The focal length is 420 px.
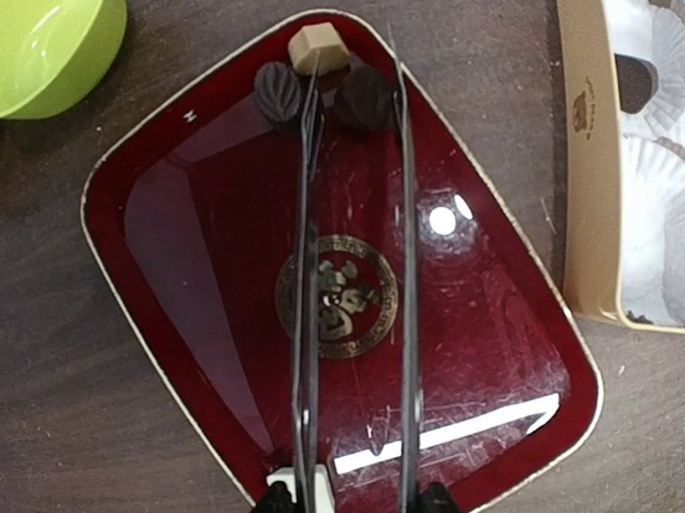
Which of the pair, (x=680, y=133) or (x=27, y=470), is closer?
(x=680, y=133)

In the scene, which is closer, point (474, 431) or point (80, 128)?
point (474, 431)

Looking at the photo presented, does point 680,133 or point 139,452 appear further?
point 139,452

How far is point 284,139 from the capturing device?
0.191 metres

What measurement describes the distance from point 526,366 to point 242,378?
134 mm

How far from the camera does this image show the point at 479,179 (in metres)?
0.167

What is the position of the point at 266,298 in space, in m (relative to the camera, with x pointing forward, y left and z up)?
(0.189, 0.035, -0.019)

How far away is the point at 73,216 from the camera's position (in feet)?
0.669

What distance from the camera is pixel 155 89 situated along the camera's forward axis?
0.202 metres

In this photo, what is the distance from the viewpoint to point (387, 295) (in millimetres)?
184

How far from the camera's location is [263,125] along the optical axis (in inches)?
7.55

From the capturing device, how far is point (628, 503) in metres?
0.169

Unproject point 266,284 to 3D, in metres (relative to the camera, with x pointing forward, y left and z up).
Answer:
(0.189, 0.035, -0.013)

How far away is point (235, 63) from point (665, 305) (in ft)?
0.794

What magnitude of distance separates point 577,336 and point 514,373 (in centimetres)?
3.5

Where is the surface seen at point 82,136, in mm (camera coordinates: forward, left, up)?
(206, 151, 72)

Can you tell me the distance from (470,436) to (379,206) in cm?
11.6

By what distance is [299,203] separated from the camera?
7.36 inches

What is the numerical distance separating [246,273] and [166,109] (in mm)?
88

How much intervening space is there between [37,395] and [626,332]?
0.339 meters

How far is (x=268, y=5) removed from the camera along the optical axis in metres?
0.198
